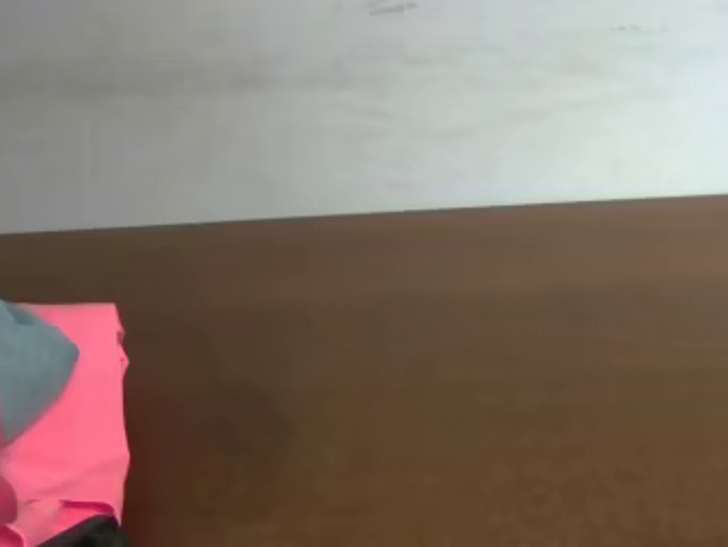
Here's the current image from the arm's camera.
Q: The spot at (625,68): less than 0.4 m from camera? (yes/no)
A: No
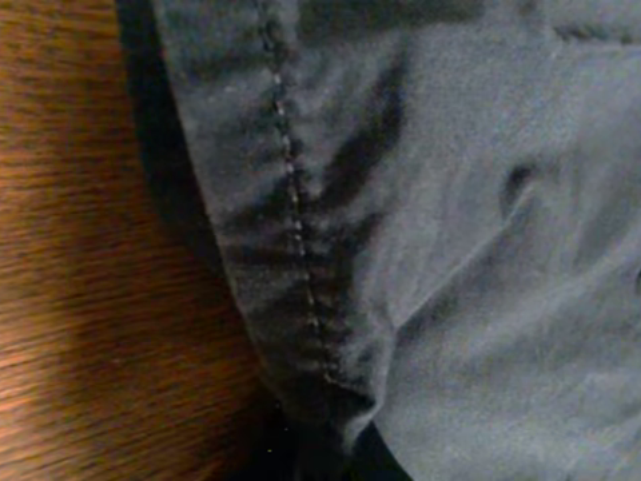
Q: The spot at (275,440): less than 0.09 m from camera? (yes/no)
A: Yes
